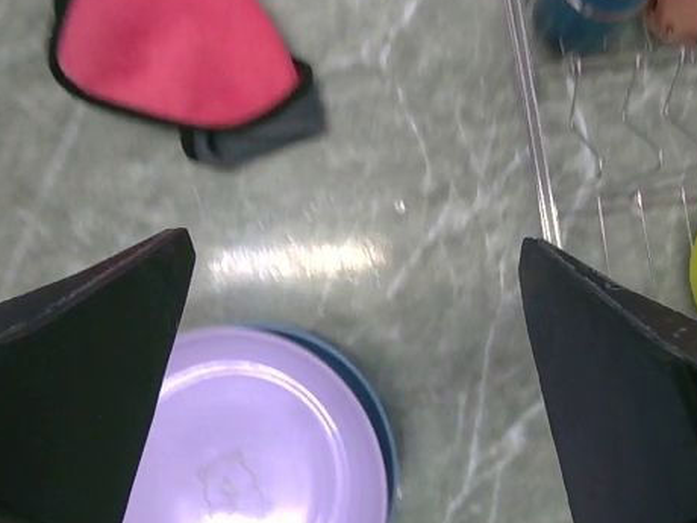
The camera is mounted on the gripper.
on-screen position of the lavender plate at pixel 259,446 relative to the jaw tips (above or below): below
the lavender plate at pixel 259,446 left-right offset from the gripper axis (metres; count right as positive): -0.070
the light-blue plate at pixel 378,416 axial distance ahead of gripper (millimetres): 45
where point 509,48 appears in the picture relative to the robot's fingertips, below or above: above
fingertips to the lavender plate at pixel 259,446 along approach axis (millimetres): 24
